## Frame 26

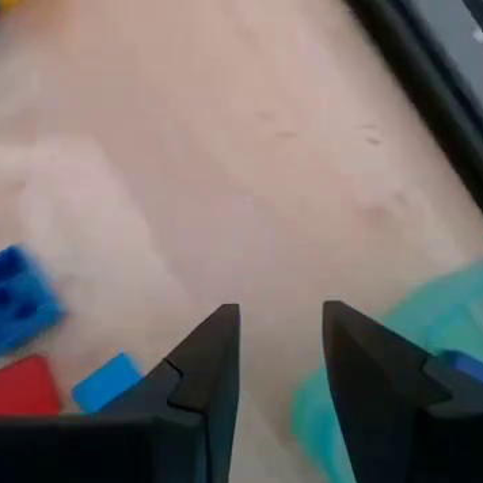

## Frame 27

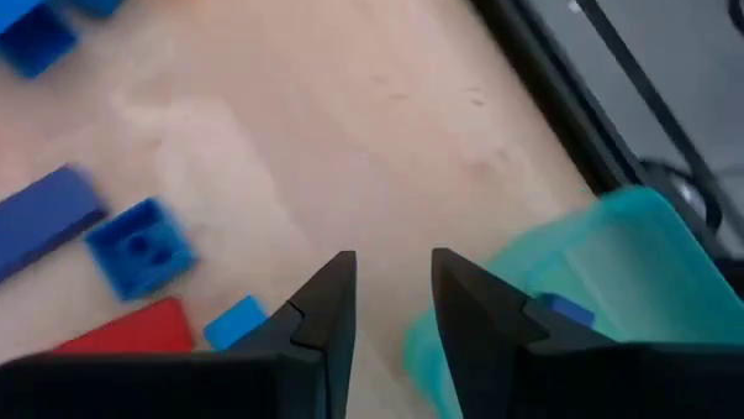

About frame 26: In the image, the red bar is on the left.
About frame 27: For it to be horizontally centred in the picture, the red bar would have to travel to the right.
